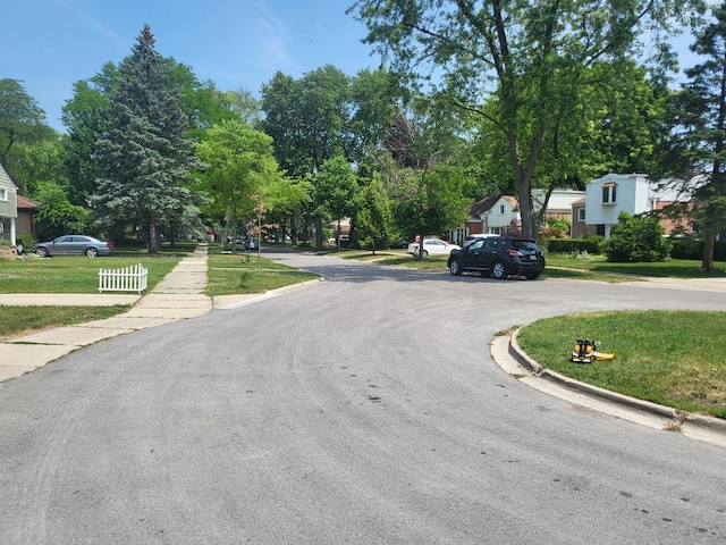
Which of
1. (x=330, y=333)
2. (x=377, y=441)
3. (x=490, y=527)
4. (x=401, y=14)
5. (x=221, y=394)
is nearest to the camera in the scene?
(x=490, y=527)

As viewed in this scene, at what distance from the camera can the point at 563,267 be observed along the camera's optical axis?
96.9 ft

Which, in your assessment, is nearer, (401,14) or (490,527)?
(490,527)

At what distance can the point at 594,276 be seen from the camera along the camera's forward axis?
946 inches

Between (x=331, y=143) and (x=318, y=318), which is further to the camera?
(x=331, y=143)

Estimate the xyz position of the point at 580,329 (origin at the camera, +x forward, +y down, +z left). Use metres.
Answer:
(9.73, 0.99, -3.77)

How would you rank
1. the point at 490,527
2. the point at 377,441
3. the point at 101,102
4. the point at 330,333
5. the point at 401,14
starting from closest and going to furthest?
1. the point at 490,527
2. the point at 377,441
3. the point at 330,333
4. the point at 401,14
5. the point at 101,102

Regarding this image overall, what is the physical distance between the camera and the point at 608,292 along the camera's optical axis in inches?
703

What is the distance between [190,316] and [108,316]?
171 centimetres

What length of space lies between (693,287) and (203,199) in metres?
31.3

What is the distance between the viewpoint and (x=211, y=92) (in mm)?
61000

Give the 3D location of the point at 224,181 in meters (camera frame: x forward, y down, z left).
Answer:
(42.84, -6.97, 10.60)

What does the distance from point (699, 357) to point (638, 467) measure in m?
3.51

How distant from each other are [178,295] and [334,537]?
13.5 metres

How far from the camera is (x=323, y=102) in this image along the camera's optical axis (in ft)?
196

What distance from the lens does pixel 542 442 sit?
198 inches

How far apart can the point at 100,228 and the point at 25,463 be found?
37.8m

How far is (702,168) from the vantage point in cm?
2575

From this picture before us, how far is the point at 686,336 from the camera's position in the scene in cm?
855

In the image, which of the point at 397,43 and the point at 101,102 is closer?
the point at 397,43

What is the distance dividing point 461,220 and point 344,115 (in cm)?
3310

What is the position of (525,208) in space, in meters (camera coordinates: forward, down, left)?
(26.33, -3.00, -7.63)

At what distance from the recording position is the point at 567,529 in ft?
11.5
